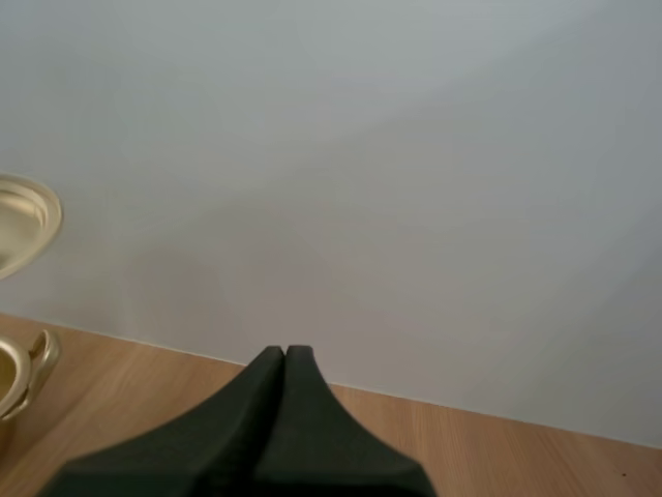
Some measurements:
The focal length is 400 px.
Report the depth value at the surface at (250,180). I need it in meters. approximately 0.408 m
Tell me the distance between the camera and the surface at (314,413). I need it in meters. approximately 0.074 m
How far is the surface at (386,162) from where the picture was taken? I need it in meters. approximately 0.390 m
